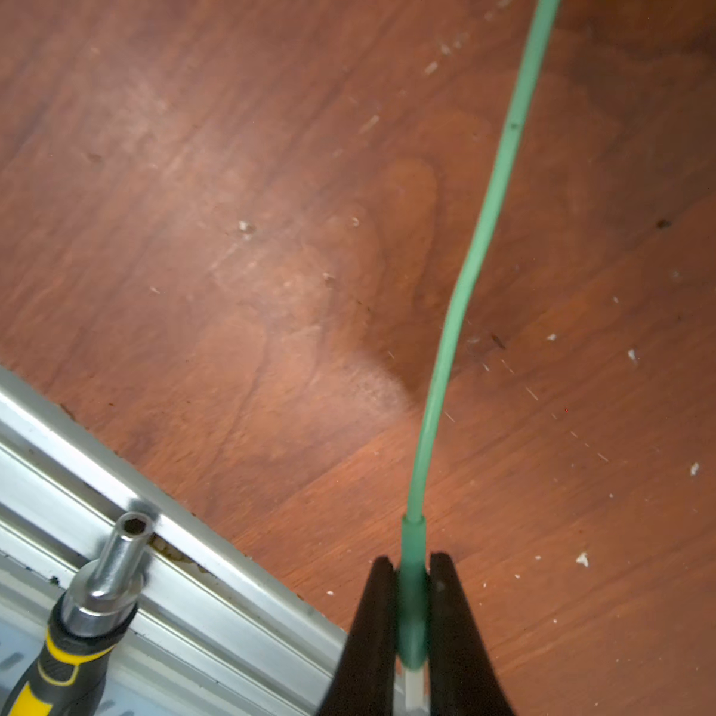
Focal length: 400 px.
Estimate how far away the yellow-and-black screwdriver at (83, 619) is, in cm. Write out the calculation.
Actual span ~ 2.4 cm
Edge pixels: (55, 605), (120, 638)
Span in the image = sqrt((120 - 55)**2 + (638 - 605)**2) = 73 px
Depth = focal length * actual span / span in the image = 400 * 2.4 / 73 = 13.2 cm
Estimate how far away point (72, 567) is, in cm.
16.0
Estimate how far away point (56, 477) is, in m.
0.143
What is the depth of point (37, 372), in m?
0.126
